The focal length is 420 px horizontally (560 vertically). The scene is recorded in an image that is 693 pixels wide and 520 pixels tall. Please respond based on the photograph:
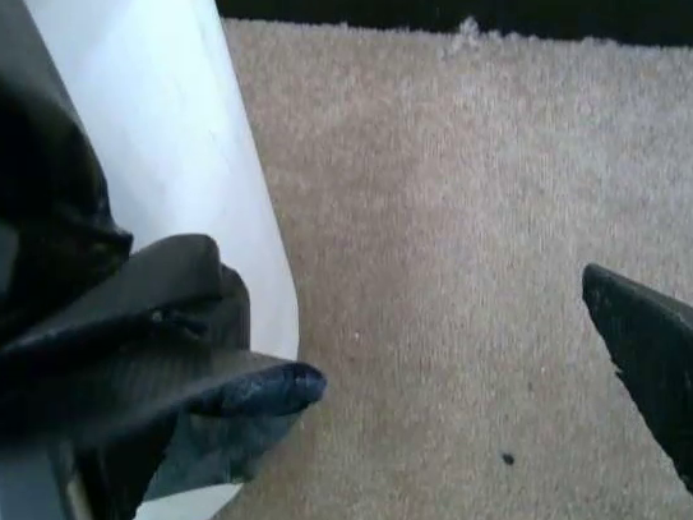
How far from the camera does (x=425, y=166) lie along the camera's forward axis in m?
0.365

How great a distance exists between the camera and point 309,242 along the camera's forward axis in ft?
1.158

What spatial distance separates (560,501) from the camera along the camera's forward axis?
257mm

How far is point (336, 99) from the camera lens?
1.341 ft

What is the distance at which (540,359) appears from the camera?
11.47 inches

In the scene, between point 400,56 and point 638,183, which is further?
point 400,56

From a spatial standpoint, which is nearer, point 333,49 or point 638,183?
point 638,183

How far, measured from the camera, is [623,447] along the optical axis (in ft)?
0.864

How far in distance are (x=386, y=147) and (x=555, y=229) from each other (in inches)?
5.99

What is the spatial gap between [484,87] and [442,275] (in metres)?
0.155

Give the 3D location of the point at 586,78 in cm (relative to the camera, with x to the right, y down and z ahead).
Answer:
(21.9, -12.4, 37.4)

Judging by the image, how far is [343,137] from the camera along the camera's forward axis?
390 mm

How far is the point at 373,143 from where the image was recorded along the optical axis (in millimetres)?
383

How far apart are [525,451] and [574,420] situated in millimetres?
38

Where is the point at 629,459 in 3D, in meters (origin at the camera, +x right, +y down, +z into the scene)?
(0.181, 0.095, 0.260)

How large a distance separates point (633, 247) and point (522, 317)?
0.098 meters
